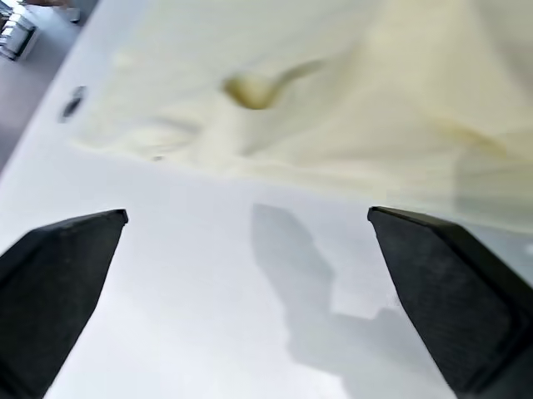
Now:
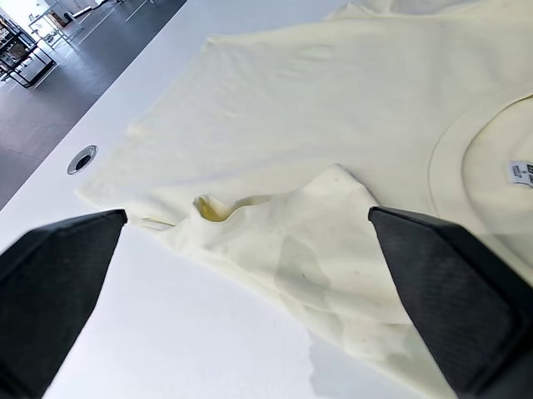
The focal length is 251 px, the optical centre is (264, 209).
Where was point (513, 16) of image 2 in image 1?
out of view
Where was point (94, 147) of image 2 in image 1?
[83, 88]
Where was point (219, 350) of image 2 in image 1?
[255, 272]
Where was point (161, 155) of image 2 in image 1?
[156, 79]
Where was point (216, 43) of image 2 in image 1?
out of view
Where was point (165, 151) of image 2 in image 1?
[159, 75]
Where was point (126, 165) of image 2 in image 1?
[119, 100]
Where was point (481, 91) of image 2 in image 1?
out of view
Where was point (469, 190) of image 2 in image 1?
out of view
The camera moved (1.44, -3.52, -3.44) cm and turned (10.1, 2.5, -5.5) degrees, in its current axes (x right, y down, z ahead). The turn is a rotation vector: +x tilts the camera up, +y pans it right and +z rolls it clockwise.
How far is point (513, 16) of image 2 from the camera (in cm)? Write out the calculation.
In image 1: out of view, so can't triangulate
Depth by eye ≈ 21.3 cm
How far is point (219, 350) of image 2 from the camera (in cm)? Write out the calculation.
In image 1: (255, 272)
Lens distortion: small
Without the rotation = (255, 272) rotated by (-10.1, -2.5, 5.5) degrees = (234, 320)
Parallax in y = 320 - 350 = -30 px
Pixels from centre = 320 - 209 = 111 px
Depth = (focal length × move down - pixels from centre × move ahead) / parallax = (251 × (-3.52) - 111 × (-3.44)) / (-30) = (-883.52 - (-381.84)) / (-30) = -501.68 / (-30) = 16.7 cm
